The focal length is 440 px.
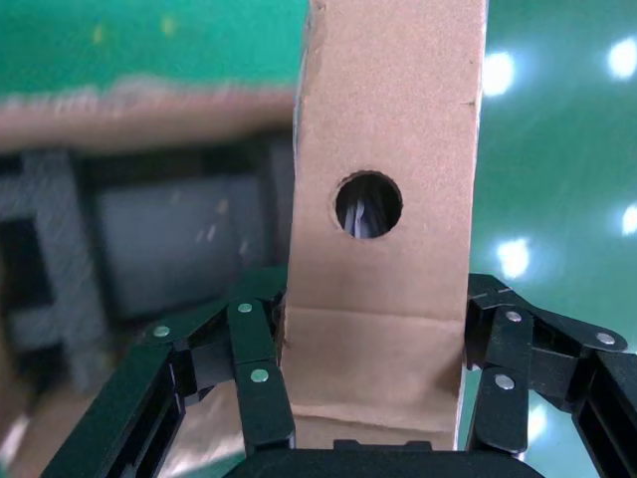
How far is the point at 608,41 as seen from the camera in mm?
650

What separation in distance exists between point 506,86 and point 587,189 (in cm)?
21.0

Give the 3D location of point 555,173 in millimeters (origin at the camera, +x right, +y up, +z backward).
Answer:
(362, 100, -646)

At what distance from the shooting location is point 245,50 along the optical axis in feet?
1.833

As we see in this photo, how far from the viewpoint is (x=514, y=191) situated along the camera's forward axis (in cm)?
63.8

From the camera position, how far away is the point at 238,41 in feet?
1.825

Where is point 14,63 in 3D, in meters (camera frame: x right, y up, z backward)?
(-0.337, 0.195, -0.493)

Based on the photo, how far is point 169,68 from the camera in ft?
1.760

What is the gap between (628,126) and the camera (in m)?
0.666

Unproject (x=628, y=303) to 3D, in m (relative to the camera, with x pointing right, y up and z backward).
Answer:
(0.509, -0.105, -0.687)

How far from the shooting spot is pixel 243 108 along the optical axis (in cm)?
37.4

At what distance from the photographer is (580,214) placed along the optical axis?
0.658 meters

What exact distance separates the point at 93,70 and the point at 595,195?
2.376 ft

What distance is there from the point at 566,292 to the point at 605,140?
0.804 feet

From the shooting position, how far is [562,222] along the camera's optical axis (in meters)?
0.653
